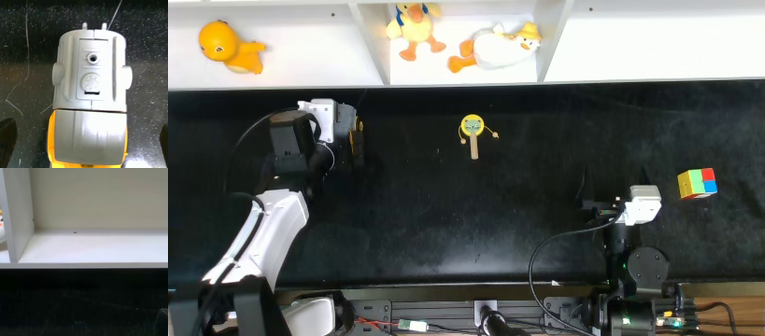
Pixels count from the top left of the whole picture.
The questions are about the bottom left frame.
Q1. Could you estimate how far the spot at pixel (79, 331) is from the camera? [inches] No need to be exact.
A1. Roughly 11 inches

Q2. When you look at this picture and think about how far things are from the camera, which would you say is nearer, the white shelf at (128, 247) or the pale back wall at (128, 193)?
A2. The white shelf

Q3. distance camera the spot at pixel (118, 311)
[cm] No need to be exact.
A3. Roughly 33 centimetres

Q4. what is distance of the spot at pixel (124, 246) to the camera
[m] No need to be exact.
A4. Roughly 0.39 metres

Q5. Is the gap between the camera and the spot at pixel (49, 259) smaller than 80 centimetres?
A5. Yes

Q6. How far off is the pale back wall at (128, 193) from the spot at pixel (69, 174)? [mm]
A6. Roughly 160 millimetres

